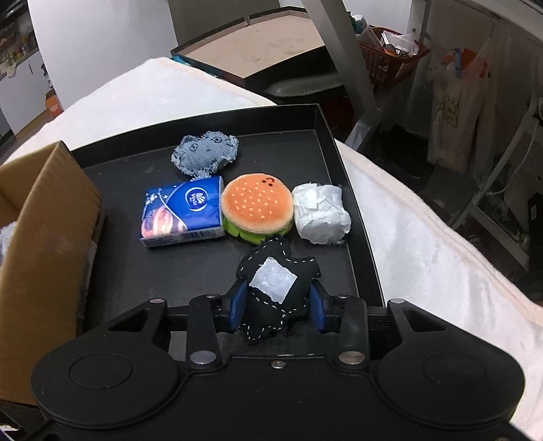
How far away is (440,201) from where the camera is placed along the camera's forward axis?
64.2 centimetres

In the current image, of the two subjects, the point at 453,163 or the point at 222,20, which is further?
the point at 222,20

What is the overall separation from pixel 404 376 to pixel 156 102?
44.3 cm

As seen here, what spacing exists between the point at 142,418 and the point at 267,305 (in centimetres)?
10.0

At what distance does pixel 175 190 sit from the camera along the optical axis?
0.199 metres

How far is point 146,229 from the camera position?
182mm

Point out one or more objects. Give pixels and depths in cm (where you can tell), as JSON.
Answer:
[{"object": "blue tissue pack", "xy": [181, 213], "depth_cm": 18.6}, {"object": "tray", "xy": [325, 135], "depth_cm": 23.3}, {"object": "plush burger", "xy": [256, 207], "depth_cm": 17.7}, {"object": "box wall", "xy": [51, 237]}, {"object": "denim cushion", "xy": [203, 151], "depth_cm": 22.8}, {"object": "black stitched cushion", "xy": [278, 291], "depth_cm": 13.1}]

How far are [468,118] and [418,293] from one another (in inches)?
16.11

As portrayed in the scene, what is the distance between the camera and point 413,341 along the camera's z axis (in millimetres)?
58

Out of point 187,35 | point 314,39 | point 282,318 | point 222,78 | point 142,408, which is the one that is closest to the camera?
point 142,408

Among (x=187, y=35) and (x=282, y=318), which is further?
(x=187, y=35)

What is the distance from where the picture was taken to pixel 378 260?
18.0 cm

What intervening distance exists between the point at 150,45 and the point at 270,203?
1582 millimetres

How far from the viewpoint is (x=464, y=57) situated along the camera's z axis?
30.0 cm

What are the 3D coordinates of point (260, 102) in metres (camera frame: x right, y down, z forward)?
(-0.023, -0.159, 0.307)

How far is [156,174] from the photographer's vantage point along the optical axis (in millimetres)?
242

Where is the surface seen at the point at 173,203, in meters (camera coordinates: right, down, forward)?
(-0.084, -0.016, 0.192)

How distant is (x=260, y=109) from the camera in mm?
244
